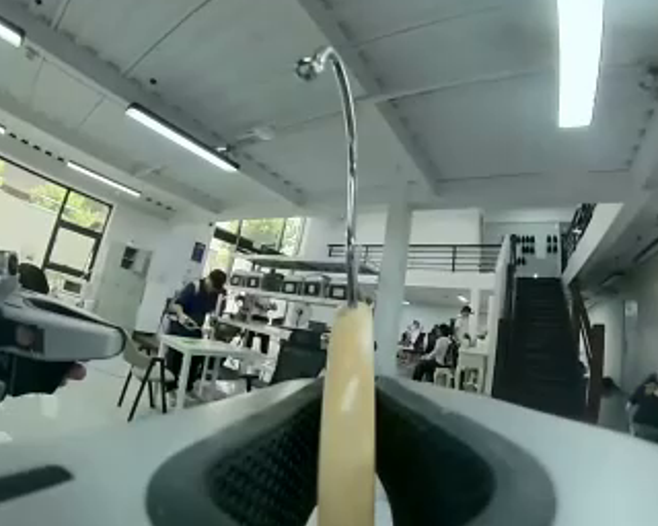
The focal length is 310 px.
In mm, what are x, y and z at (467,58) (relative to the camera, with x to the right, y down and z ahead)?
(817, -1214, 1501)

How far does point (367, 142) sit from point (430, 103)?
79.2 centimetres

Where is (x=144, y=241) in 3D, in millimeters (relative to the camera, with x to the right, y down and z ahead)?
(-3594, -360, 5654)

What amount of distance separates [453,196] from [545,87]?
1.540 meters

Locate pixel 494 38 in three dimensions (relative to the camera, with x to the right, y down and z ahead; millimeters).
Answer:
(902, -1234, 1305)

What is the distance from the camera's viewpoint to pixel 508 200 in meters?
2.678

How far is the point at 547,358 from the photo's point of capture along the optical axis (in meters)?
4.296

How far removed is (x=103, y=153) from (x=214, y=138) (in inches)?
77.52

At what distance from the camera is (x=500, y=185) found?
273.0 centimetres

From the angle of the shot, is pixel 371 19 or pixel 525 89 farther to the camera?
pixel 525 89

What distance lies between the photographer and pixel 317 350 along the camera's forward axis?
2.776 metres

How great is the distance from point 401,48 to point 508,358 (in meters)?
4.862

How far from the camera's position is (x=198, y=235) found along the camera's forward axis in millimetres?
6141

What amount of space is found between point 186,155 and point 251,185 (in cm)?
99.2

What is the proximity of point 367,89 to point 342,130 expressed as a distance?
2.584ft

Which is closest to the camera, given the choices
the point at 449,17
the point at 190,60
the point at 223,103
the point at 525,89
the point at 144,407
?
the point at 449,17

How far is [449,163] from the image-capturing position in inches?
107.15

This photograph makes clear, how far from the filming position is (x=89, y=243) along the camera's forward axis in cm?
515.3

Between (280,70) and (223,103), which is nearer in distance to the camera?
(280,70)

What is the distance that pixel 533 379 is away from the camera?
408.1cm

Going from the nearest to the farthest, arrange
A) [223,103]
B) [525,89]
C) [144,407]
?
[525,89] < [223,103] < [144,407]

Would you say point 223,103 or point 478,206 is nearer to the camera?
point 223,103

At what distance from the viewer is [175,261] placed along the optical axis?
19.858 feet
